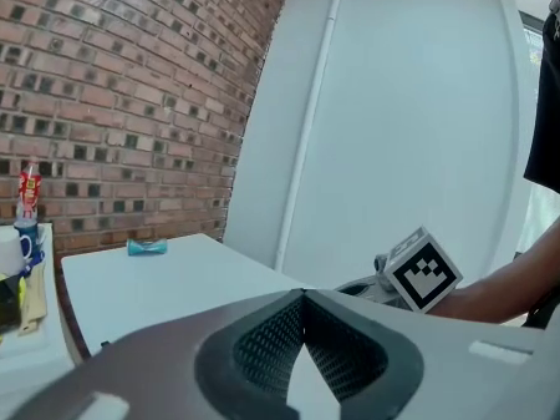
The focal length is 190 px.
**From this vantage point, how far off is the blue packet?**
55.0cm.

